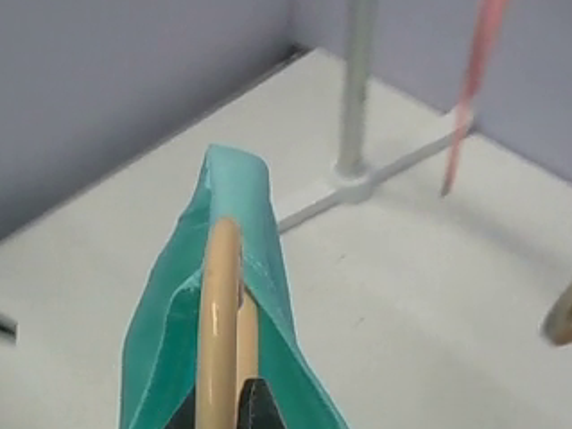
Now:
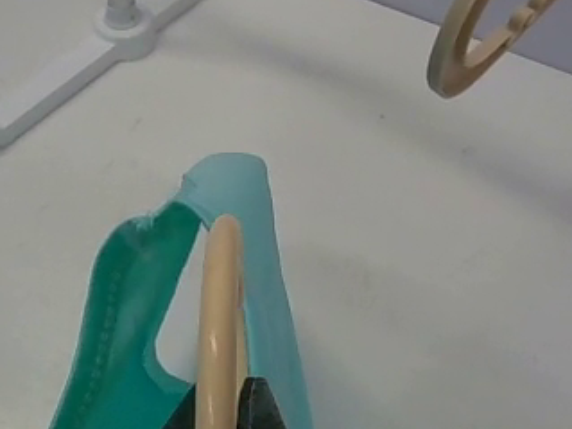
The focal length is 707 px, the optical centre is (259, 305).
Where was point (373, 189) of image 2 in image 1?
[534, 356]
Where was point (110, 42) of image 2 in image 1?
[333, 187]
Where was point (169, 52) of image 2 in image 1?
[382, 202]
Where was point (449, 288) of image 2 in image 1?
out of view
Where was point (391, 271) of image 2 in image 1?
out of view
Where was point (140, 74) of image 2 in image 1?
[354, 217]
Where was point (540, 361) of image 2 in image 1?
out of view
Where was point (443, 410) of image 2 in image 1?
out of view
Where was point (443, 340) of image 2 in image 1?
out of view
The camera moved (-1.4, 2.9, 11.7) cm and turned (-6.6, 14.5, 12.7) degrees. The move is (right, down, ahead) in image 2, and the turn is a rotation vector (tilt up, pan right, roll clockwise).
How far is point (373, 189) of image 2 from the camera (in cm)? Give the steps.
Same point in image 1: (534, 356)
Lens distortion: small
Without the rotation = (534, 356) rotated by (6.6, -14.5, -12.7) degrees = (340, 235)
Disparity in y = 235 - 189 = 46 px
Pixels from centre = 235 - 305 = -70 px
Depth = (focal length * move down - pixels from centre * move ahead) / disparity = (707 * 2.9 - (-70) * 11.7) / 46 = (2050.3 - (-819)) / 46 = 2869.3 / 46 = 62.4 cm
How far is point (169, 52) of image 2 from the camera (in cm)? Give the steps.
Same point in image 1: (382, 202)
Lens distortion: small
Without the rotation = (382, 202) rotated by (6.6, -14.5, -12.7) degrees = (169, 113)
Disparity in y = 113 - 52 = 61 px
Pixels from centre = 113 - 305 = -192 px
Depth = (focal length * move down - pixels from centre * move ahead) / disparity = (707 * 2.9 - (-192) * 11.7) / 61 = (2050.3 - (-2246.4)) / 61 = 4296.7 / 61 = 70.4 cm
